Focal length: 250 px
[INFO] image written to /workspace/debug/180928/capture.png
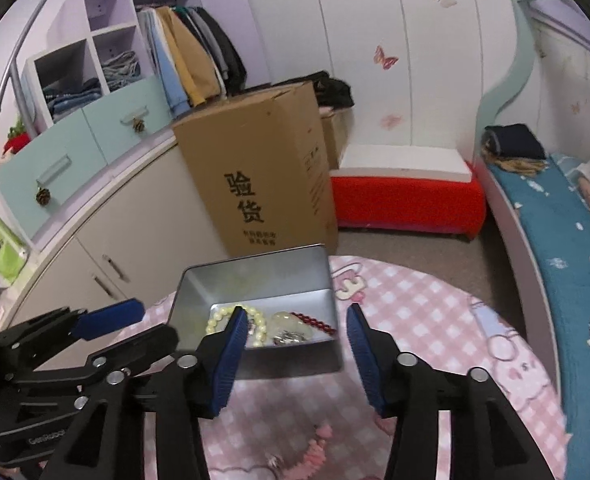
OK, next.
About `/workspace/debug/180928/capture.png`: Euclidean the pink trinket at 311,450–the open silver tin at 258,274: 17.0 centimeters.
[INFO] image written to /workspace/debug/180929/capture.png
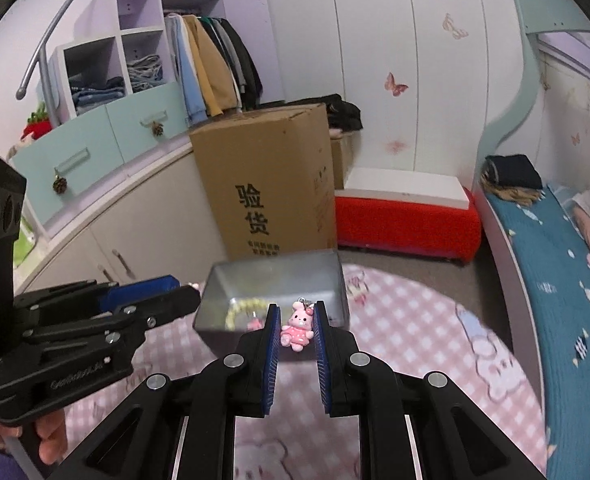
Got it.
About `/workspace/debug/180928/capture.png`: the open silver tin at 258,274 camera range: 24.5 centimeters.
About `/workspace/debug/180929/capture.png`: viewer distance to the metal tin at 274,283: 29.7 centimeters.
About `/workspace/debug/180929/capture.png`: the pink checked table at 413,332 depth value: 24.1 centimeters.
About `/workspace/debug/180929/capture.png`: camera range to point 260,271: 28.5 centimeters.
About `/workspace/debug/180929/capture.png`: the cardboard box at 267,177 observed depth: 83.2 centimeters.
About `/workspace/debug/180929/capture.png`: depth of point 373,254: 137.3 centimeters.
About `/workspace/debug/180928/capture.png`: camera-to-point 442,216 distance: 106.9 centimeters.
